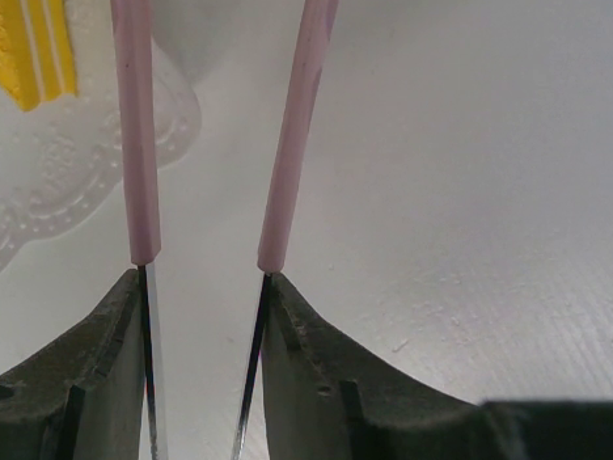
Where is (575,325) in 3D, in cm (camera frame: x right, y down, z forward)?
(9.1, 3.3, 21.3)

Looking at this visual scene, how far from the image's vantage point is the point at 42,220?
0.732 feet

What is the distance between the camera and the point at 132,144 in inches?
7.92

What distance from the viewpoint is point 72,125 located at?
21.5 cm

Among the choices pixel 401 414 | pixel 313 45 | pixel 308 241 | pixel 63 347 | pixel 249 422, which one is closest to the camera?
pixel 401 414

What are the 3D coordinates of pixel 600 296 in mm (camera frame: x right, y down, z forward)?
(98, 22, 209)

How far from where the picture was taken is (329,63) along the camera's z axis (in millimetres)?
196

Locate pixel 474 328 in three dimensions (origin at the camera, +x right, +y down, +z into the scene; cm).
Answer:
(6.0, 3.6, 21.8)

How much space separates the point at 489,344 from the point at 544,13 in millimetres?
113

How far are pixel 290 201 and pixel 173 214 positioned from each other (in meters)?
0.047

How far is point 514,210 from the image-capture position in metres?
0.204

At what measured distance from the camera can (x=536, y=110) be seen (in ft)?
0.634

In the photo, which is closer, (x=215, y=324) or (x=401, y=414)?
(x=401, y=414)

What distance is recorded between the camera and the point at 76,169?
0.215 m

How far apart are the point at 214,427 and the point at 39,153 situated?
0.464 feet

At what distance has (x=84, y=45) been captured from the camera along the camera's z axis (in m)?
0.204

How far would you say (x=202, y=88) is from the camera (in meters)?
0.205

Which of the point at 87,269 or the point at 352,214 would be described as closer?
the point at 352,214

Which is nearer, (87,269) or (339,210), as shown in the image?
(339,210)

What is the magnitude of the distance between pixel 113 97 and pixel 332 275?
0.109 meters

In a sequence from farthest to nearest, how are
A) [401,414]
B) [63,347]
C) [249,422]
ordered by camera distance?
[249,422] > [63,347] > [401,414]

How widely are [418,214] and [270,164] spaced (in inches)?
2.19

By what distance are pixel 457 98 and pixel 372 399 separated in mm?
143
